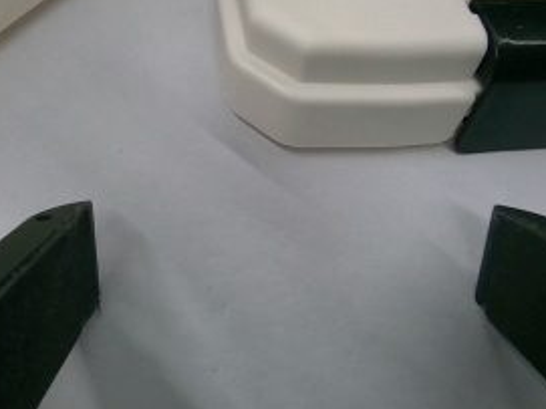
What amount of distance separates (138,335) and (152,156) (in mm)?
45

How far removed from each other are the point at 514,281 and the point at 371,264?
31 millimetres

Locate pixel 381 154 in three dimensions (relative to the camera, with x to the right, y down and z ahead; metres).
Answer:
(0.028, -0.013, 0.116)

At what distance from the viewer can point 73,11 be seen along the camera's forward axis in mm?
134

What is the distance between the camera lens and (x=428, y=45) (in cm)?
9.4

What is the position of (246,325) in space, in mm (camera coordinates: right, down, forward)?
(-6, 26, 96)

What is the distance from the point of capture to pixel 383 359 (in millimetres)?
95

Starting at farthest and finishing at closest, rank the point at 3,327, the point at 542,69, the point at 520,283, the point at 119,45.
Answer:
the point at 119,45 > the point at 542,69 > the point at 520,283 > the point at 3,327

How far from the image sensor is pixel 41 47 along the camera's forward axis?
0.417 feet

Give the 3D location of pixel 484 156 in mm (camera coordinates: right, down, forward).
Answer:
(55, -13, 118)

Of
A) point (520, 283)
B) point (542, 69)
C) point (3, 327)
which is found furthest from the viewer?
point (542, 69)

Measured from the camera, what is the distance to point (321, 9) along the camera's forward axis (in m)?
0.096

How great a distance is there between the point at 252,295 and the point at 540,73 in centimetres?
8.0

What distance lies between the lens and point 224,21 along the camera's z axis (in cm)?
10.9

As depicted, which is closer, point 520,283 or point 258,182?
point 520,283

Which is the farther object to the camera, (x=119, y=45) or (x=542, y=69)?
(x=119, y=45)

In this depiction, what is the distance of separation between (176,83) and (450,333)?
0.094 metres

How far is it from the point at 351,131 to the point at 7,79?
0.327 feet

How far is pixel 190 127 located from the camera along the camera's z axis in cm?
11.7

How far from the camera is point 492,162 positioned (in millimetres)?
117

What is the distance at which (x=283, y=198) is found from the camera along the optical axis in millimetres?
110

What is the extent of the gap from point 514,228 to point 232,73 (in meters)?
0.069

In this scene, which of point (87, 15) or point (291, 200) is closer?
point (291, 200)
